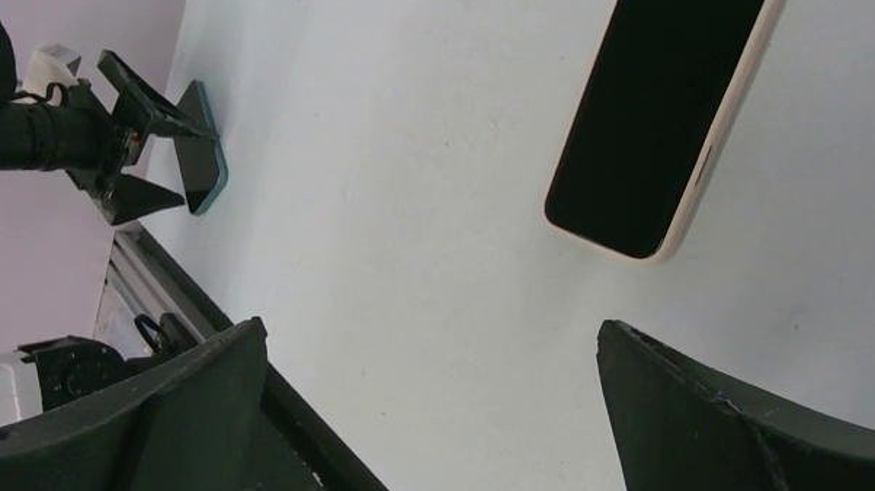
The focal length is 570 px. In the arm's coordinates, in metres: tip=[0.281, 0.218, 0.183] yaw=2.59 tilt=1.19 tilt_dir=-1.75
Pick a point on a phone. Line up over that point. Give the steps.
Phone: at (696, 7)
Spot straight below the gripper: (671, 337)
Gap right in the picture ≈ 0.029 m
Gap up in the picture ≈ 0.151 m
Picture right, in the arm's axes = (cos(yaw), sin(yaw)) = (cos(2.59), sin(2.59)) = (-0.852, 0.524)
Picture up, in the arm's axes = (-sin(yaw), cos(yaw)) = (-0.524, -0.852)
Move = gap right × picture right + gap up × picture up = 0.029 × (-0.852, 0.524) + 0.151 × (-0.524, -0.852) = (-0.104, -0.113) m
Target = tip + move = (0.281, 0.218) + (-0.104, -0.113) = (0.177, 0.105) m
Length of the move = √((-0.104)² + (-0.113)²) = 0.154 m
Lined up already (within 0.02 m)? 0.154 ≥ 0.02, so no
